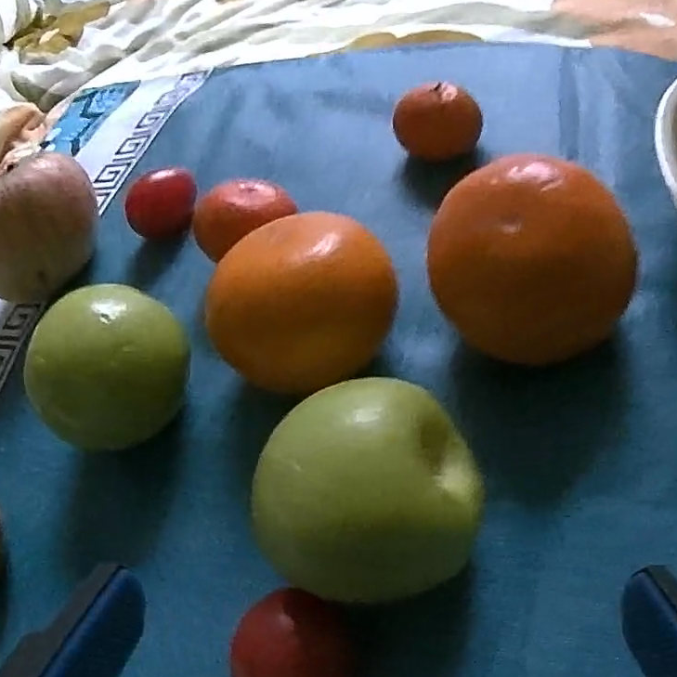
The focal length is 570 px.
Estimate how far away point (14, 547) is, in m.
0.175
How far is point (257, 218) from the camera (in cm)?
18.9
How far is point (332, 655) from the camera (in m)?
0.122
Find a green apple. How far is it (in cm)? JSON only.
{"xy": [369, 494], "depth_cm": 11.2}
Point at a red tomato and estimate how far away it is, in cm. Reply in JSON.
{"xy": [292, 644], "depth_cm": 12.1}
